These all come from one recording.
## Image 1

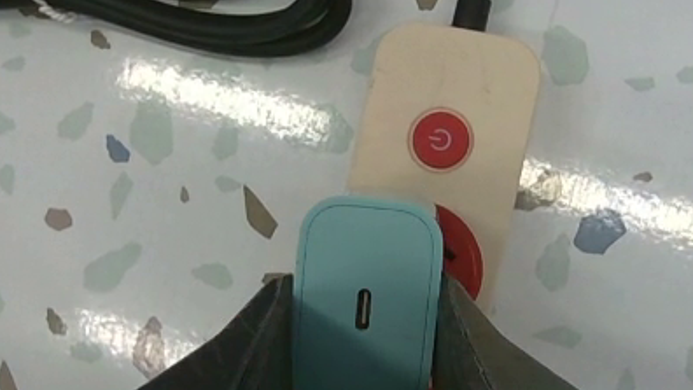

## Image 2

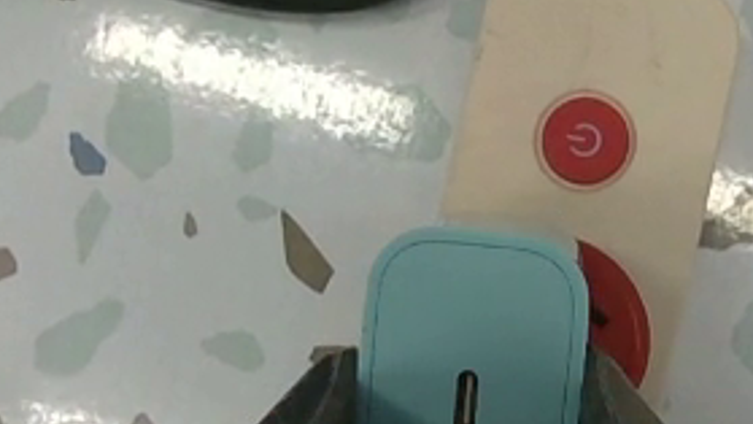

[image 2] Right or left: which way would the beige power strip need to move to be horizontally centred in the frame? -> left
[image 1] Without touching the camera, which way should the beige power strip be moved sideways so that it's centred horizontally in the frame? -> left
